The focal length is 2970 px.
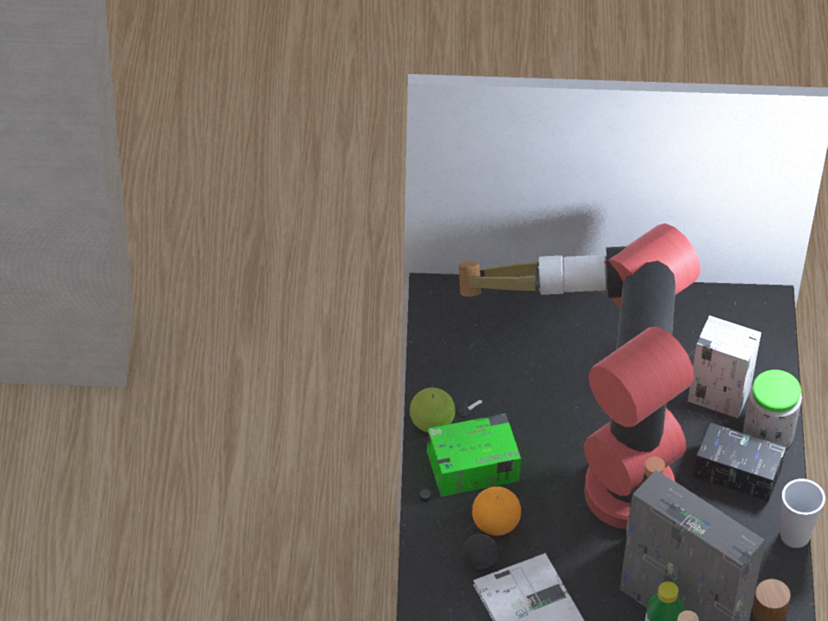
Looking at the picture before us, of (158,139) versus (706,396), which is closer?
(706,396)

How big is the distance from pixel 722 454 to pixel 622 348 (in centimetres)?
33.5

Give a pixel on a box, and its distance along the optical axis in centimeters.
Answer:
(473,454), 473.3 centimeters

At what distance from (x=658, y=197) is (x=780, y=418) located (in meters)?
0.423

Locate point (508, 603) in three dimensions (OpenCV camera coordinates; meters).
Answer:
(0.147, 0.457, 4.625)

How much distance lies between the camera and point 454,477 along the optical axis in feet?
15.505

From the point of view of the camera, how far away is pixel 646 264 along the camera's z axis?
15.521ft

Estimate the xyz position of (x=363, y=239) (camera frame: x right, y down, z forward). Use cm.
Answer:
(-10.3, -14.6, 607.7)

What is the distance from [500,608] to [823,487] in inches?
50.55

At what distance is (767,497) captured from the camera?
4758 mm

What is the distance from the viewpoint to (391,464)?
18.807 feet

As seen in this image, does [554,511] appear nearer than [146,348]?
Yes

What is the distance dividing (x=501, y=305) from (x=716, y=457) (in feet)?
1.605

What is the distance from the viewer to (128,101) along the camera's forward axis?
247.98 inches

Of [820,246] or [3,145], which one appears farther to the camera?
[820,246]

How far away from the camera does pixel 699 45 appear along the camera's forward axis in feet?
21.090

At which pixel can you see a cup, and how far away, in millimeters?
(800,511), 4714 millimeters

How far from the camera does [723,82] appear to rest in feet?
20.875

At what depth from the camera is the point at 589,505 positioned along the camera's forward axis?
4.745m
